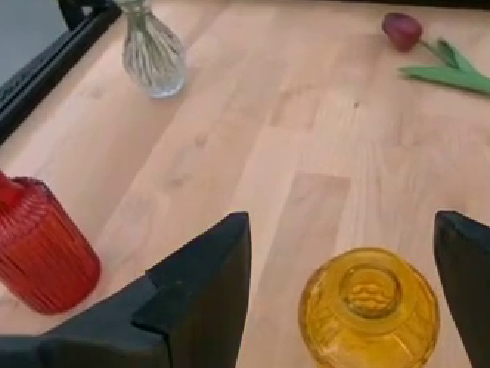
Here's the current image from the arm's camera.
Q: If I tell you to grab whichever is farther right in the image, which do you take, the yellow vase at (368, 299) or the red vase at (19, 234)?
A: The yellow vase
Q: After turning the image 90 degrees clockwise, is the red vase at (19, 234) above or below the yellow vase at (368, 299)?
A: Above
